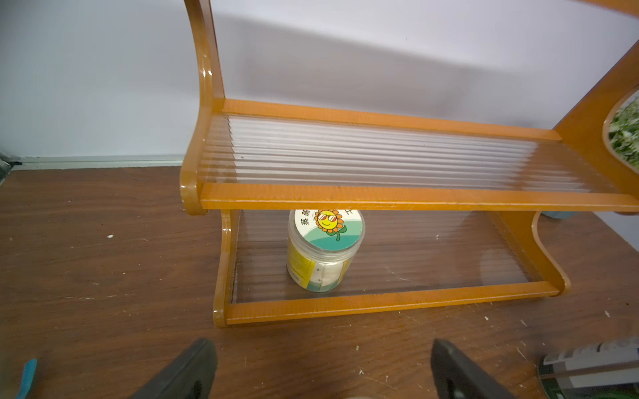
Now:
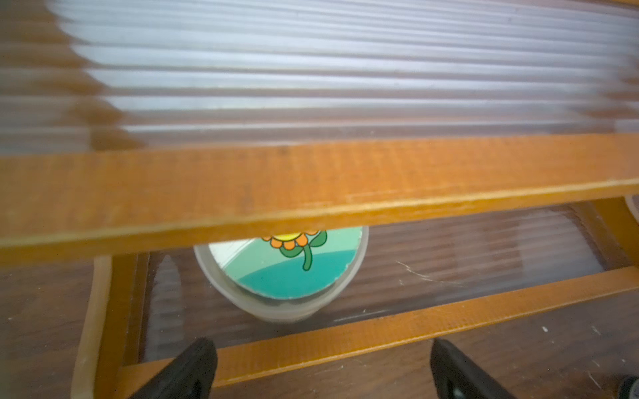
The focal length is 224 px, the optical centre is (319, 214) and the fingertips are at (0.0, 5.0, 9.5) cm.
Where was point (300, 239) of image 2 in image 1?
[334, 229]
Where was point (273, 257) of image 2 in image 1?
[323, 234]
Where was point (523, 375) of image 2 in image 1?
[470, 344]
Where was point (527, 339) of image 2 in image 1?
[473, 323]
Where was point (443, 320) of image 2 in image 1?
[413, 298]
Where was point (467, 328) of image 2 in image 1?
[428, 304]
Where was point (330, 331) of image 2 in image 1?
[344, 297]
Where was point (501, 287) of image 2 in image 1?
[453, 287]
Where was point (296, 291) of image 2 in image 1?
[333, 248]
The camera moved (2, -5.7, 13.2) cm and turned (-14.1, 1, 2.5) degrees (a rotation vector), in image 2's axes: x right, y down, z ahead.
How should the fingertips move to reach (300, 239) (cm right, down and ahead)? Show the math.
Match in image 1: (334, 229)
Lens distortion: small
Without the rotation = (334, 229) rotated by (14.1, -1, -2.5) degrees = (330, 173)
Parallax in y = 173 − 239 = -66 px
Pixels from centre = 173 − 214 = -41 px
Depth = (focal length × move down − pixels from centre × move ahead) / parallax = (224 × (-5.7) − (-41) × 13.2) / (-66) = (-1276.8 − (-541.2)) / (-66) = -735.6 / (-66) = 11.1 cm
Right of the camera ≈ -1.0 cm
Down from the camera ≈ 1.1 cm
From the fingertips = (right, down, depth) − fingertips = (-1.0, 1.1, 11.1) − (0.0, 5.0, 9.5) = (-1.0, -3.9, 1.6) cm
Between the fingers? no
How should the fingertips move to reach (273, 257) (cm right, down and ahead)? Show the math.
Match in image 1: (323, 234)
Lens distortion: small
Without the rotation = (323, 234) rotated by (14.1, -1, -2.5) degrees = (319, 178)
Parallax in y = 178 − 257 = -79 px
Pixels from centre = 178 − 214 = -36 px
Depth = (focal length × move down − pixels from centre × move ahead) / parallax = (224 × (-5.7) − (-36) × 13.2) / (-79) = (-1276.8 − (-475.2)) / (-79) = -801.6 / (-79) = 10.1 cm
Right of the camera ≈ -2.1 cm
Down from the camera ≈ 1.8 cm
From the fingertips = (right, down, depth) − fingertips = (-2.1, 1.8, 10.1) − (0.0, 5.0, 9.5) = (-2.1, -3.2, 0.6) cm
Between the fingers? no
